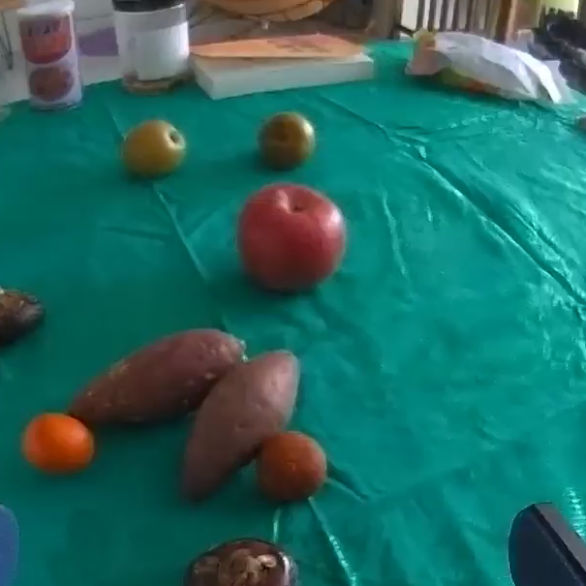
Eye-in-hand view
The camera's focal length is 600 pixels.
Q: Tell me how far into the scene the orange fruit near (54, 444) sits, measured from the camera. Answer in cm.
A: about 26.5 cm
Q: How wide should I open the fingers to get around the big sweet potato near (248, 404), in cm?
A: about 3.4 cm
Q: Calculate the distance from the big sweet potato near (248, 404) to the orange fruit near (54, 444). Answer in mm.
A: about 93 mm
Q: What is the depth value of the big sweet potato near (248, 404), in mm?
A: about 272 mm
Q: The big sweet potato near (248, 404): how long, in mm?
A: about 78 mm
